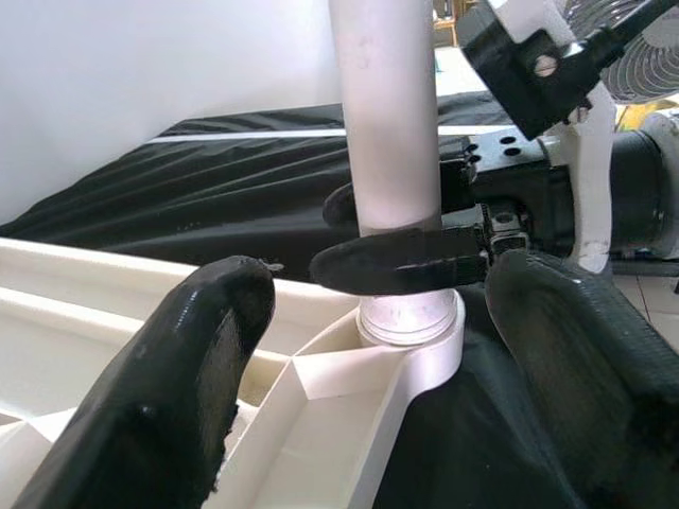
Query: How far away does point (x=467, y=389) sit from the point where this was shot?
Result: 231 mm
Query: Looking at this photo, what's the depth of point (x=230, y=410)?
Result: 73 mm
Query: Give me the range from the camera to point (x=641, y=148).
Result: 143 mm
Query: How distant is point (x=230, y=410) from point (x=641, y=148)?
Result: 156 mm
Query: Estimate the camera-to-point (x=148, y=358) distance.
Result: 60 mm
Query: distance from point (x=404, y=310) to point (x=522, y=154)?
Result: 88 mm
